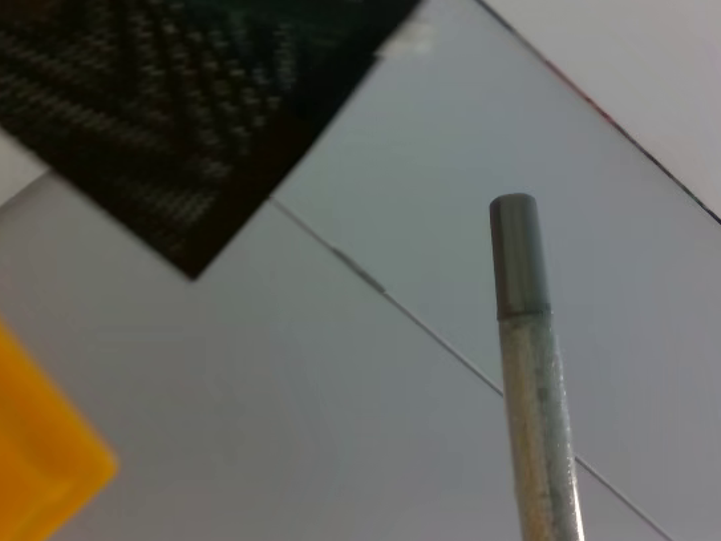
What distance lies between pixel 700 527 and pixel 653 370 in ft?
0.430

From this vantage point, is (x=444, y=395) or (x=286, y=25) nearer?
(x=286, y=25)

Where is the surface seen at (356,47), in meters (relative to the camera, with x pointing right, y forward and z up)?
(-0.001, 0.191, 0.053)

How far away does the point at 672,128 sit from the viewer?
0.841m

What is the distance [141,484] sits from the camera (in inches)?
16.89

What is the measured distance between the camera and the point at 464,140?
705mm

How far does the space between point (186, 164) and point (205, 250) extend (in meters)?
0.024

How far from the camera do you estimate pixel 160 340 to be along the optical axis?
465 millimetres

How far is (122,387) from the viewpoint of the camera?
0.443 metres

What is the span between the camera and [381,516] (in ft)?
1.610

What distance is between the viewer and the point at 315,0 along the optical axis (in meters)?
0.191

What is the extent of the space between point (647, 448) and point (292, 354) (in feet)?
1.024

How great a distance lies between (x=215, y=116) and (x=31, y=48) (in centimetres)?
4.8

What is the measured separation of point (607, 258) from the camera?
0.737m

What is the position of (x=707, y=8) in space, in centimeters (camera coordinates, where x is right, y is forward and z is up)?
(32.6, 76.1, 24.7)

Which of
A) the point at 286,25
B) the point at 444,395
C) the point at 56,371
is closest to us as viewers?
the point at 286,25

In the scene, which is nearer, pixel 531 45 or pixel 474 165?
pixel 474 165

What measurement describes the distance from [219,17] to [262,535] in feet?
1.123

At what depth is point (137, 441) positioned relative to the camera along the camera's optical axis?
43.6 cm

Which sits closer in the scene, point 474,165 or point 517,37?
point 474,165

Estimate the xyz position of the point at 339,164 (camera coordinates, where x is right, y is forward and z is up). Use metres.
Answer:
(-0.016, 0.607, 0.081)

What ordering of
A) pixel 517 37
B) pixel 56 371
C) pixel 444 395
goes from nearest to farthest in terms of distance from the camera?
pixel 56 371
pixel 444 395
pixel 517 37
